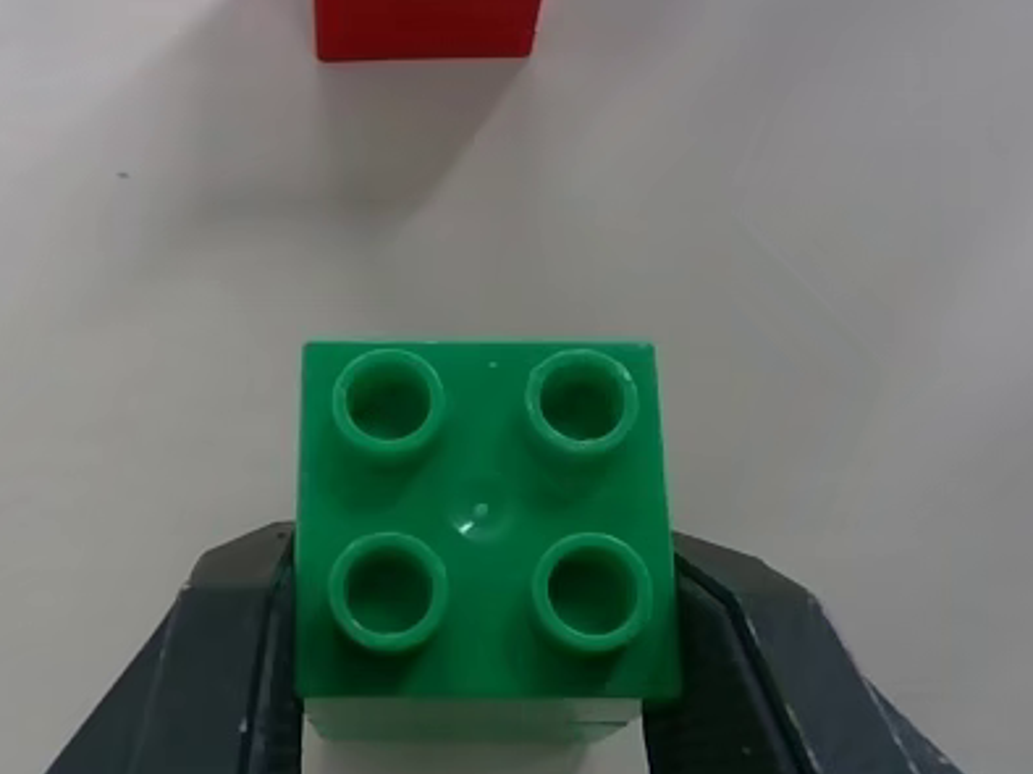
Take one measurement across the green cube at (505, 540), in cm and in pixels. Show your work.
Actual span ≈ 3.1 cm
Endpoints: (297, 540), (669, 540)
Span in the image = 669 - 297 = 372 px
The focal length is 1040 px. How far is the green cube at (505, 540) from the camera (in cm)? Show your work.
Distance from the camera = focal length × actual span / span in the image = 1040 × 3.1 / 372 = 8.7 cm
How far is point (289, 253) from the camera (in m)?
0.140
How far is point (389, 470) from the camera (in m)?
0.088
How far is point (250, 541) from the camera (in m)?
0.091
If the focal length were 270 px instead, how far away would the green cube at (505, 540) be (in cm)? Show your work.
Distance from the camera = focal length × actual span / span in the image = 270 × 3.1 / 372 = 2.2 cm
